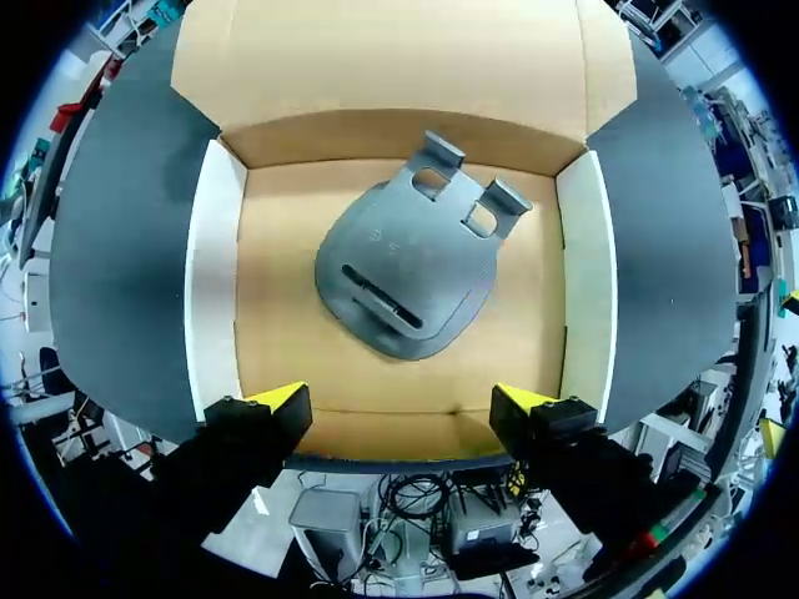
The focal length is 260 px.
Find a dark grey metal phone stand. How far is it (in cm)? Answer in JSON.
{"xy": [406, 262], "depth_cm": 11.0}
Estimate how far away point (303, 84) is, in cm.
8.4
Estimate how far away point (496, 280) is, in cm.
12.8
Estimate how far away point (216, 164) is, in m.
0.100
